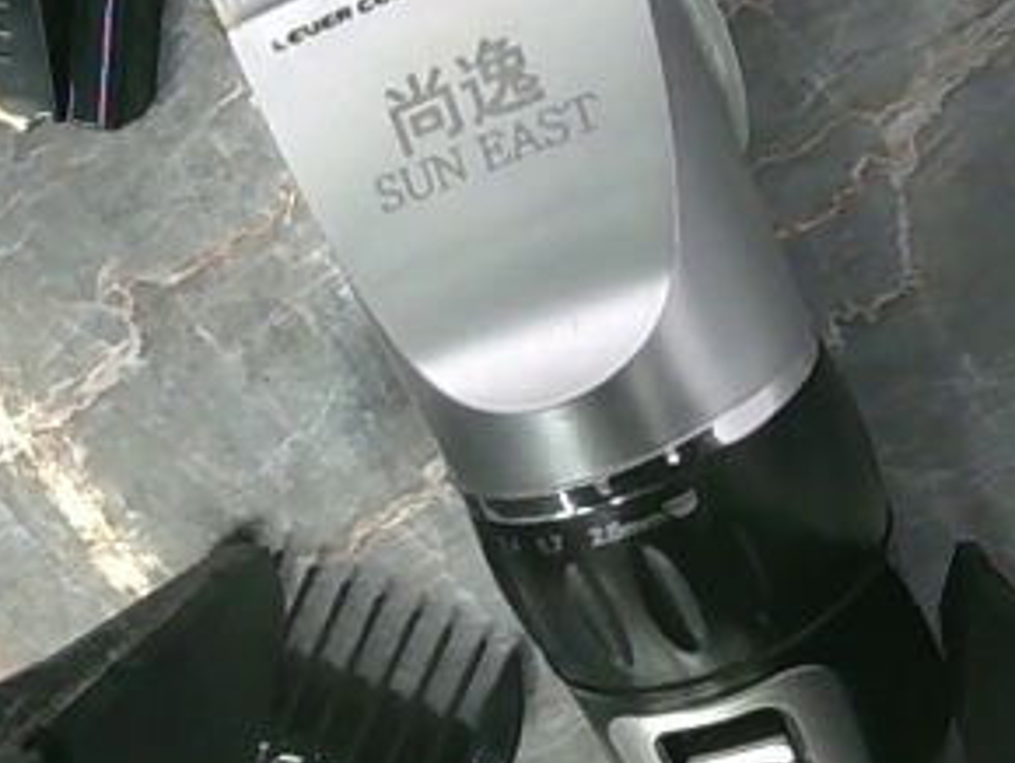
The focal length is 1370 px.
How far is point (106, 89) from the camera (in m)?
0.146
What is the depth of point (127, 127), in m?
0.155
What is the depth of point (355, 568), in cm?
17.8
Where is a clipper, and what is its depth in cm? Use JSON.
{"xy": [474, 29], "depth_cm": 11.7}
